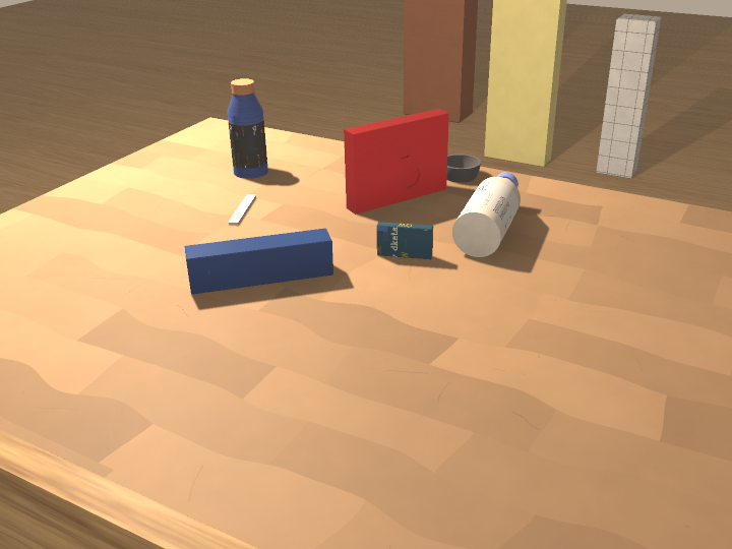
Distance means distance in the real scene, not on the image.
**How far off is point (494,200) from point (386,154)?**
about 15.9 centimetres

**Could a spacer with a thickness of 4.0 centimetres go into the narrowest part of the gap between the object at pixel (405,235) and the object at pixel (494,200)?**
no

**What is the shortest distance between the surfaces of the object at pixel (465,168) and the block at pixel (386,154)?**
about 1.4 centimetres

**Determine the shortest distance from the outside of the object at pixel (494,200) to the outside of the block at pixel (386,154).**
about 6.9 centimetres

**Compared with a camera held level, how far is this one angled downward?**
about 30°

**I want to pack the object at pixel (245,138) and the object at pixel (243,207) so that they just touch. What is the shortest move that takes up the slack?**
about 6.2 centimetres

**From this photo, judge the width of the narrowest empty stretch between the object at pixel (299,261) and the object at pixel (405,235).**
about 5.6 centimetres

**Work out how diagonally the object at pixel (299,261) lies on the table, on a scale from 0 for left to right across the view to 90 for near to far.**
about 14°

